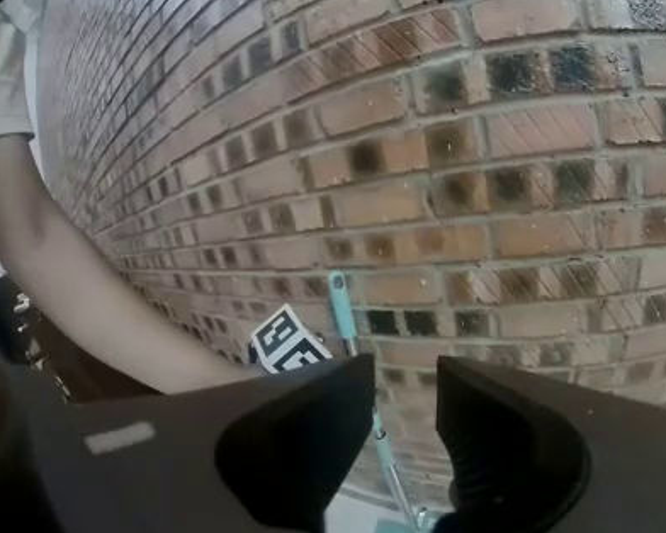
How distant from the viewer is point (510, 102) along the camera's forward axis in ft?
0.590

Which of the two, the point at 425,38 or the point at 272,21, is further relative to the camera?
the point at 272,21

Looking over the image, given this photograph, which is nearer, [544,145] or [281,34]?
[544,145]

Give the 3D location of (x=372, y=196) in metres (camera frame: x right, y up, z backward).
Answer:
(0.047, 0.087, -0.307)

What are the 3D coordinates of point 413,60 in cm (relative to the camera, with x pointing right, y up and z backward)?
(7.4, 21.9, -21.1)

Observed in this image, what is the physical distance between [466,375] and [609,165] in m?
0.273

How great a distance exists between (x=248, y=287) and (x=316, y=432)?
486 millimetres

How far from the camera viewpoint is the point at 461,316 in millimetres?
317

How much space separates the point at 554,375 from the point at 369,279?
320 mm

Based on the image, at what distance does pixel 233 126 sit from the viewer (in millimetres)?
382

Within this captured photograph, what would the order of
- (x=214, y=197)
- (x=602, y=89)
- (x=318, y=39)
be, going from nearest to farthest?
(x=602, y=89) < (x=318, y=39) < (x=214, y=197)

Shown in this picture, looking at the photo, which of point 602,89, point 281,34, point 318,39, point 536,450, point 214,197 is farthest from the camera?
point 214,197

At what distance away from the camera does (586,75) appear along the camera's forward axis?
123 millimetres

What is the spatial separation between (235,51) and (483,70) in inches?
14.39

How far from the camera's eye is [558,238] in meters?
0.209

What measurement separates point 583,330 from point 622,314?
0.186ft

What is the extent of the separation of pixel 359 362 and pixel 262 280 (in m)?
0.424

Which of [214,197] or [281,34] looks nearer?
[281,34]

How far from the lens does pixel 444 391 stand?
0.094m

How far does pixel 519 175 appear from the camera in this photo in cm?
20.6

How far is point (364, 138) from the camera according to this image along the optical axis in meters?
0.280

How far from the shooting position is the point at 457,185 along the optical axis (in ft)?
0.810

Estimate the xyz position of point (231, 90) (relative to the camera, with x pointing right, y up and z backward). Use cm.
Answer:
(-17.5, 26.7, -35.6)
